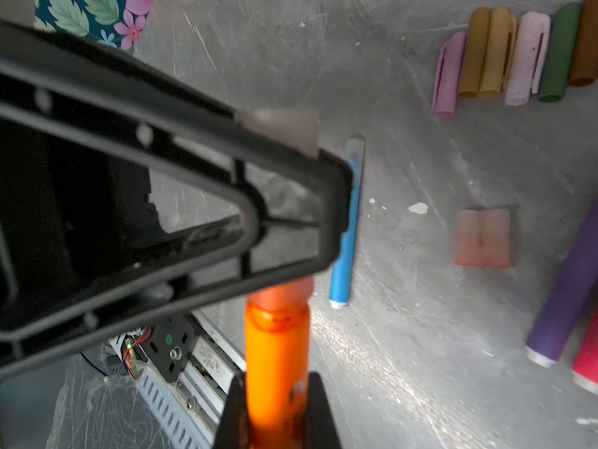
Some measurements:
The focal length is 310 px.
Input: Tell me if pixel 404,11 is beyond 66 centimetres from the camera. (yes/no)
Output: no
Input: Tell me if pixel 263,22 is beyond 53 centimetres from the camera. (yes/no)
Output: no
Input: Tell me if pixel 504,196 is beyond 10 centimetres from the camera. (yes/no)
Output: yes
Input: Tell me if pixel 415,377 is beyond 10 centimetres from the camera. (yes/no)
Output: yes
